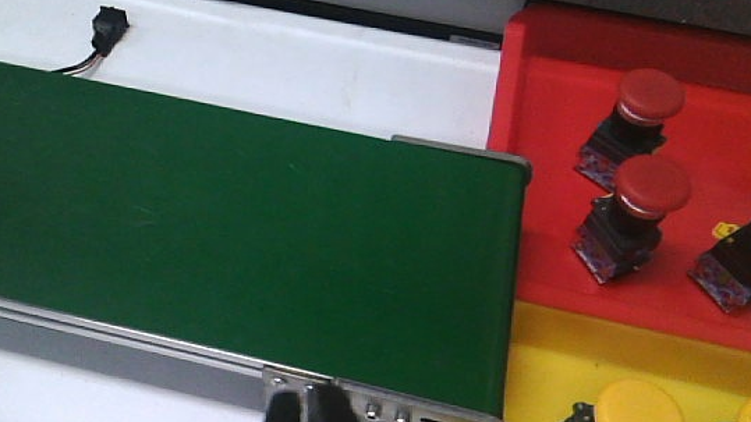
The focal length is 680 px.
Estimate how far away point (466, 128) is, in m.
0.486
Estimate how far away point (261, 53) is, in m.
0.527
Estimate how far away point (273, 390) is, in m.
0.329
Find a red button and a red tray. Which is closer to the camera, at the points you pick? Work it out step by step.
Red button: at (649, 94), depth ≈ 39.6 cm
Red tray: at (566, 59), depth ≈ 51.4 cm
Comparison: 39.6 < 51.4
Closer: red button
